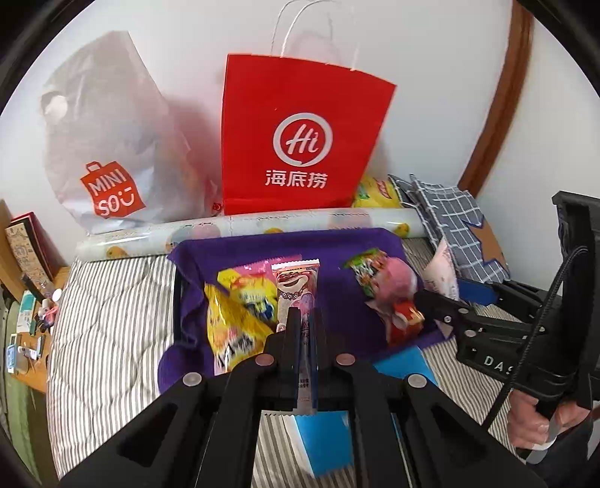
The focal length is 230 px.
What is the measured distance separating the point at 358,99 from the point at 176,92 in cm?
29.6

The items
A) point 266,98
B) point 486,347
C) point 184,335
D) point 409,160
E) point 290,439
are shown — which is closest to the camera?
point 486,347

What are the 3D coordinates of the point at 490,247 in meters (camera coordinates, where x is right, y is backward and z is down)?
(0.462, -0.437, -0.021)

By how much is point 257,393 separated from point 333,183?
0.34 meters

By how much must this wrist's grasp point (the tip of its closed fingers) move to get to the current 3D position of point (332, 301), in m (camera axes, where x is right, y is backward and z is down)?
(0.038, -0.178, 0.028)

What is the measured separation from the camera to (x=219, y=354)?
17.3 cm

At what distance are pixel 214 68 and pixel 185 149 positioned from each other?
15.1cm

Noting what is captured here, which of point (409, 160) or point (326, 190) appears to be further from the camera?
point (409, 160)

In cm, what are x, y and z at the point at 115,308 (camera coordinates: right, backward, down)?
(-26.0, -23.1, 7.1)

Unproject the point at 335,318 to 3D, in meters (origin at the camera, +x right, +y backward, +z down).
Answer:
(0.040, -0.292, 0.082)

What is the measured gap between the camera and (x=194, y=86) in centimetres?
27.6

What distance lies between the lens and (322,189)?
1.204ft

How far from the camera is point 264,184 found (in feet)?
1.12

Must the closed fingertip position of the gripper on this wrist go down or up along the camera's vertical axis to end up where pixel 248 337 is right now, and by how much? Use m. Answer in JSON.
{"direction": "down", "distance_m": 0.037}

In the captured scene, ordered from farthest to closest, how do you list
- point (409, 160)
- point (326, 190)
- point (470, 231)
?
1. point (409, 160)
2. point (470, 231)
3. point (326, 190)

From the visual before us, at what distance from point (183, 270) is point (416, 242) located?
17.12 inches

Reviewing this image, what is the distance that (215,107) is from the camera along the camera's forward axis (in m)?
0.32

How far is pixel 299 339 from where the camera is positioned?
0.09 metres

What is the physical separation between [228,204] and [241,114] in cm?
14.8

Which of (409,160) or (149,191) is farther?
(409,160)

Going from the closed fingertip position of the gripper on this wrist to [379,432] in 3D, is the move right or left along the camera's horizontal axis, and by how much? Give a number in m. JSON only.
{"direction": "right", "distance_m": 0.019}

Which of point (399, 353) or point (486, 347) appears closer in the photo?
point (486, 347)

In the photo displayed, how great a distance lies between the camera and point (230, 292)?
9.20 inches

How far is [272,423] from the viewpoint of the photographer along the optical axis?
0.629 ft

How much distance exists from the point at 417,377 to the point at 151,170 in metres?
0.32

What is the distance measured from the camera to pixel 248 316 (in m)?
0.20

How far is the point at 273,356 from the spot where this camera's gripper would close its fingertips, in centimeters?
5.1
